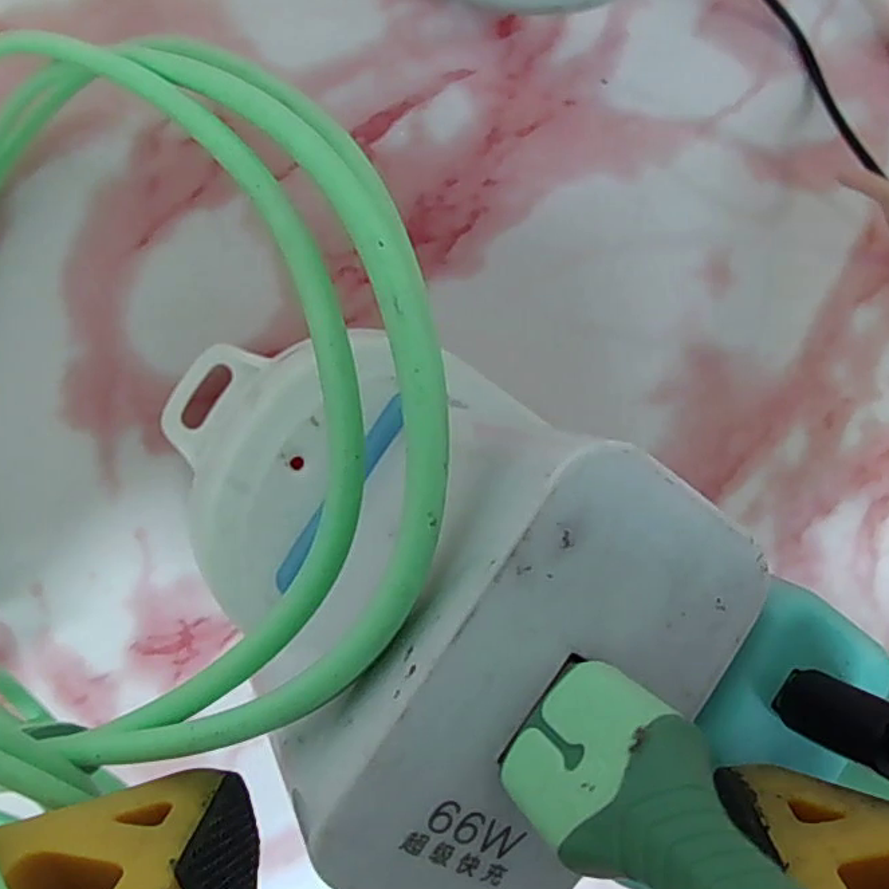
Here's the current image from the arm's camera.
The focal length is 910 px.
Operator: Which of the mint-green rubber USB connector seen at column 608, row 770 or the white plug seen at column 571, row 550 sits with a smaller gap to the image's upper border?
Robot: the white plug
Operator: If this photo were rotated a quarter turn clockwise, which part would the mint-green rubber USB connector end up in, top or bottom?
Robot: bottom
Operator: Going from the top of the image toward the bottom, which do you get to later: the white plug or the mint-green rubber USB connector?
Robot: the mint-green rubber USB connector
